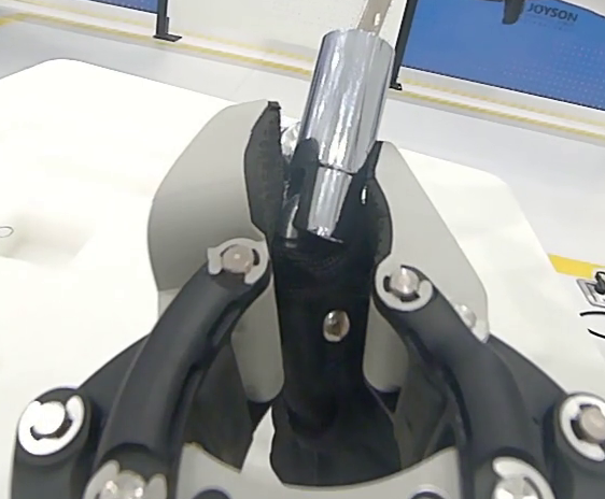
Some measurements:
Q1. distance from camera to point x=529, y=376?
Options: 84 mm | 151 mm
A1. 84 mm

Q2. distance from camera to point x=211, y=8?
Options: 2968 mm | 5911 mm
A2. 2968 mm

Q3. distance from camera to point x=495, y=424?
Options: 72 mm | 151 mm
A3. 72 mm

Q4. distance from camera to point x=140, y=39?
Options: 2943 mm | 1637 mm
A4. 2943 mm

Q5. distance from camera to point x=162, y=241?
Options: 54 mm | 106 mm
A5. 106 mm

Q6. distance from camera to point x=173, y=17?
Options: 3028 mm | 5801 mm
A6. 3028 mm

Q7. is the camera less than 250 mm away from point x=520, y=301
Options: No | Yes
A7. No

